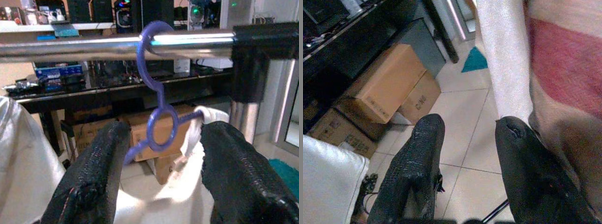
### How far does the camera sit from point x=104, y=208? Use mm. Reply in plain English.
Roughly 62 millimeters.

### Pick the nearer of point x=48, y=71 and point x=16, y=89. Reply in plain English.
Looks like point x=16, y=89.

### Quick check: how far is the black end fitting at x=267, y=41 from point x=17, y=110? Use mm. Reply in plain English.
Roughly 531 millimeters in a straight line.

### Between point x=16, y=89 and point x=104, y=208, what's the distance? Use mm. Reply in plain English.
They're about 1109 millimeters apart.

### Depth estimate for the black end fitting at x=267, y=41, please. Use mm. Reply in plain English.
129 millimeters, roughly.

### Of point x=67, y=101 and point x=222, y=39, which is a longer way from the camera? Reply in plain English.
I think point x=67, y=101.

